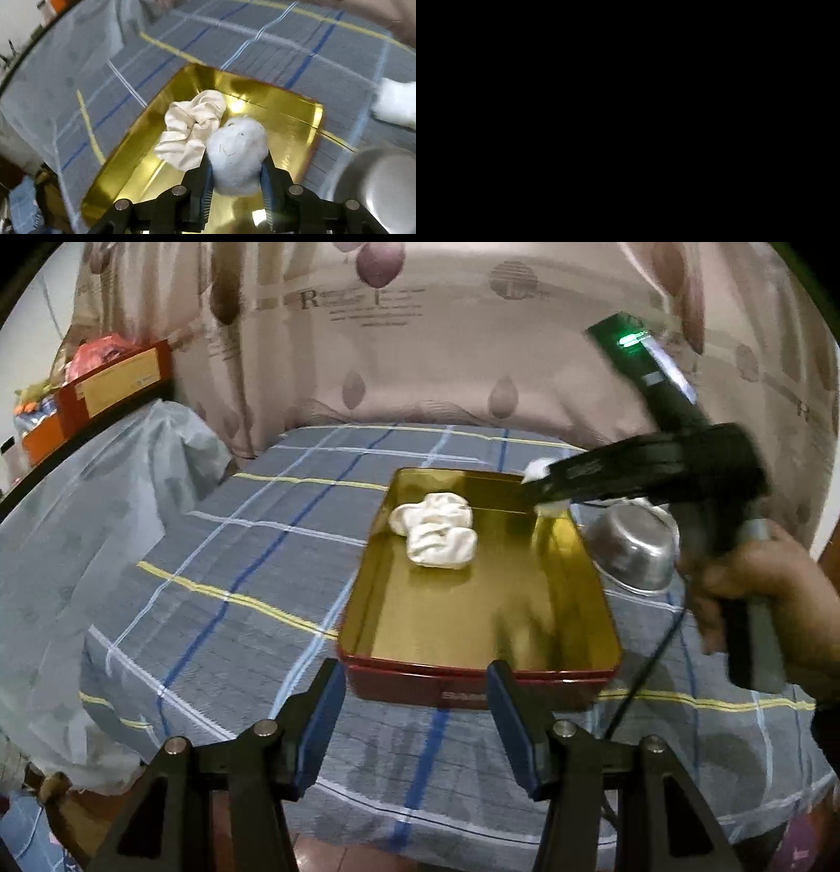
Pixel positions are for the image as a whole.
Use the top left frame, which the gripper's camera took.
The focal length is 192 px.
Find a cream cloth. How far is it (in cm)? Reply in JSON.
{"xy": [191, 129], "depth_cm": 19.6}
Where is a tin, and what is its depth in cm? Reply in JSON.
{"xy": [299, 111], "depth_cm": 19.0}
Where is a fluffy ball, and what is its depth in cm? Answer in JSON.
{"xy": [236, 155], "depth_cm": 10.3}
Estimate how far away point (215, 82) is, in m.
0.238
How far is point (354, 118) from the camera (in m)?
0.201
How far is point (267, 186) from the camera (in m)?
0.088
